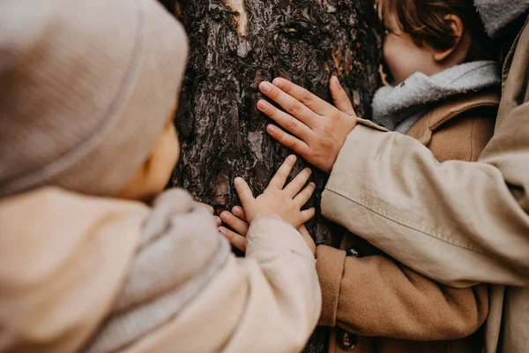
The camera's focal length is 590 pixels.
Question: From the camera, how far is the coat collar at 451,113? In m, please.
Answer: 0.877 metres.

Question: For this image, determine the depth of the gray knitted collar at 430,93. In m, please.
Answer: 0.900 metres.

Question: How far away from the viewer does the coat sleeve at 394,300 sit? In m, please.
Answer: 0.805 metres.

Question: Of the surface at 61,230 and the surface at 407,45, which one is farther from the camera?
Answer: The surface at 407,45.

Question: Give me the direct distance from the gray knitted collar at 430,93 to the coat collar at 451,113. In m, please.
Answer: 0.048 metres.

Question: For the log: distance between the surface at 61,230 and the coat sleeve at 394,300? In m, please.
Answer: 0.460 metres.

Question: between the surface at 8,119 and the surface at 439,212 which is further from camera
Answer: The surface at 439,212.

